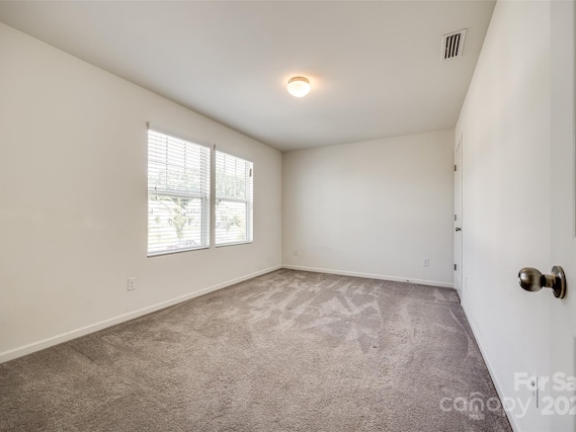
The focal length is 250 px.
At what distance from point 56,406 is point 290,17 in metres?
2.86

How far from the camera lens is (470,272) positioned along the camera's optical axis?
8.35ft

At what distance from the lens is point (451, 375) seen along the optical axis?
1.71 meters

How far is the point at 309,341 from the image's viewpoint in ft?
7.33

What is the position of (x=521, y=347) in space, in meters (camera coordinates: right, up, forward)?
(1.12, -0.63, 1.19)

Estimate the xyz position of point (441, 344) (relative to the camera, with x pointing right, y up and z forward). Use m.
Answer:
(1.31, -1.09, 2.13)

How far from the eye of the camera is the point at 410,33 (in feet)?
6.30

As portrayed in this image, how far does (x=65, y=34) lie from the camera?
6.73 feet

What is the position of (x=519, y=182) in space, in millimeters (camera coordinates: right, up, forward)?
(1146, 164, 1225)

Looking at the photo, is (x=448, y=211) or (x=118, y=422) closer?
(x=118, y=422)

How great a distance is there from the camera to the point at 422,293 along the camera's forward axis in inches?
139

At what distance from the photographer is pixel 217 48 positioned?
2145mm

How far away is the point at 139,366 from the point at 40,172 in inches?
68.1

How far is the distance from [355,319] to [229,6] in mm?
2915

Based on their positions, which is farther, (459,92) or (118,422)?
(459,92)

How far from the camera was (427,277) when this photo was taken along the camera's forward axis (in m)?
4.01

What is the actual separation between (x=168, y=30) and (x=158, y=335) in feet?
8.34

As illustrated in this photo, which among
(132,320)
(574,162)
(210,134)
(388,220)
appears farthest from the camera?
(388,220)

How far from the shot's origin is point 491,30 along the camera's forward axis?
1.75 meters

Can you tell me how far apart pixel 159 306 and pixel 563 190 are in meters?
3.37

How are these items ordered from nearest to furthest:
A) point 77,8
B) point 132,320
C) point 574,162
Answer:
point 574,162, point 77,8, point 132,320

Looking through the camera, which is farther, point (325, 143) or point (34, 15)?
point (325, 143)

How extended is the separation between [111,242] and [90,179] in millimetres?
622
